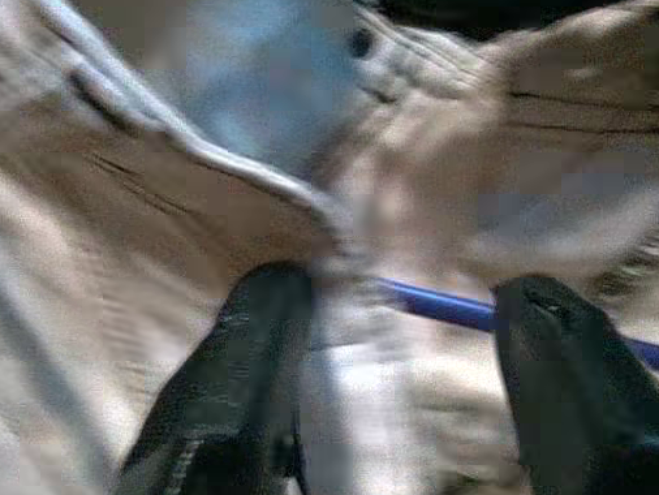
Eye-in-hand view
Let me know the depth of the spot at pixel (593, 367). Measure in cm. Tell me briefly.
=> Maybe 6.6 cm.
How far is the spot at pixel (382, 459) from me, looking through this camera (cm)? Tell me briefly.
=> 10.5 cm, roughly.
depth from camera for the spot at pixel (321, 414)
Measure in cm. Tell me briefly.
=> Estimated at 10.9 cm.
